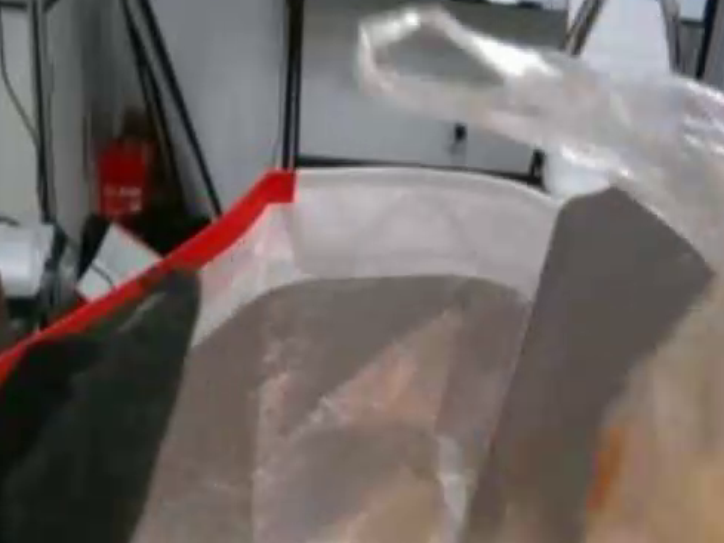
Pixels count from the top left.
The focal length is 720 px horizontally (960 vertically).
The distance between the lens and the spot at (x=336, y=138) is 2.957 meters.
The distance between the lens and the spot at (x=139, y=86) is 2.864 meters.
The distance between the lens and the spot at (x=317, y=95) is 2.897 meters.
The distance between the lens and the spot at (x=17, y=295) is 1.116 meters.
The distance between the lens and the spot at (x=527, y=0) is 2.723 meters.
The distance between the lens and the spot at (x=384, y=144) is 2.984 meters.
